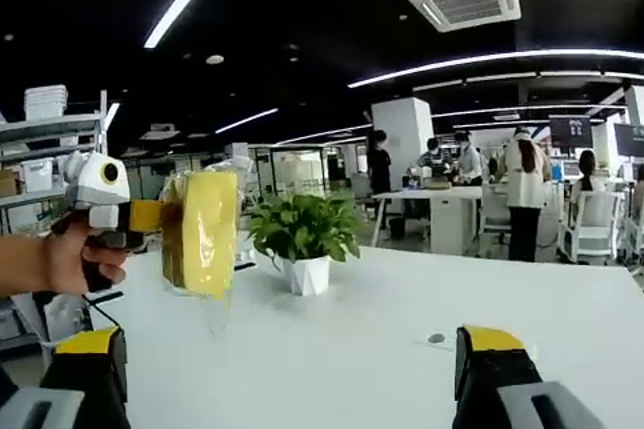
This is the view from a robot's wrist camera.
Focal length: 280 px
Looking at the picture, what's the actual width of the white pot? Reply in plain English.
Roughly 5.2 inches.
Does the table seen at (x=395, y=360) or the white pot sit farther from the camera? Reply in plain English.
The white pot, by depth.
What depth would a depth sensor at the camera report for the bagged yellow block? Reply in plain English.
Depth: 7.2 inches.
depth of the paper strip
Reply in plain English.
Somewhere near 21.0 inches.
